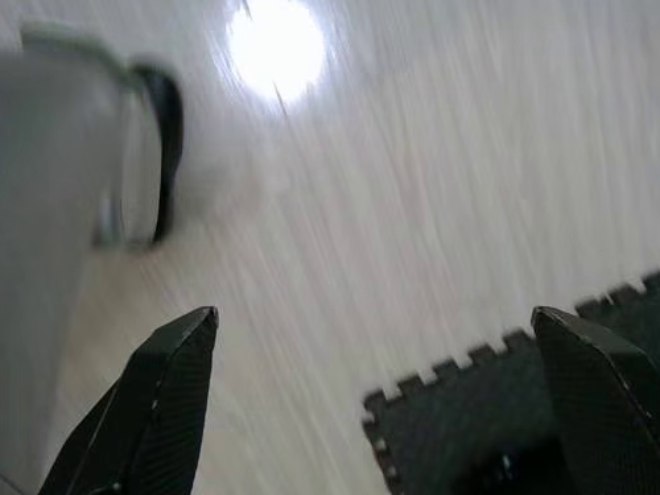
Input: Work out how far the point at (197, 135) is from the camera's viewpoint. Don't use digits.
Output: twenty-four inches
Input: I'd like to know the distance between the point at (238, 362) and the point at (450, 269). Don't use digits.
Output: twelve inches
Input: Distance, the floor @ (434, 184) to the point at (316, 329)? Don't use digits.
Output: nine inches
